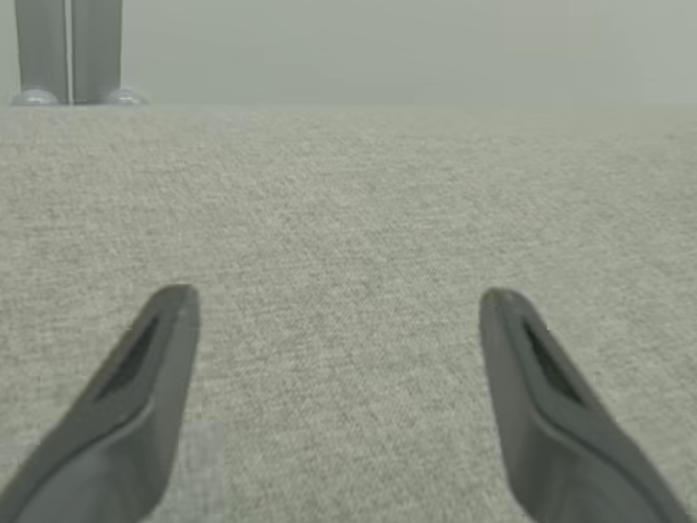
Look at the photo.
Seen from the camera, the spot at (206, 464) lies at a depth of twelve centimetres.
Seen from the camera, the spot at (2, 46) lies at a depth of fifty centimetres.
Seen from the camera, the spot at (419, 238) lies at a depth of twenty centimetres.
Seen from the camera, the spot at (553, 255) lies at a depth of twenty-one centimetres.
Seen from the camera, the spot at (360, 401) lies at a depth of fourteen centimetres.
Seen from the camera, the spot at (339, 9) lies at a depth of fifty-nine centimetres.
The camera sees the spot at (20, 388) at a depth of thirteen centimetres.
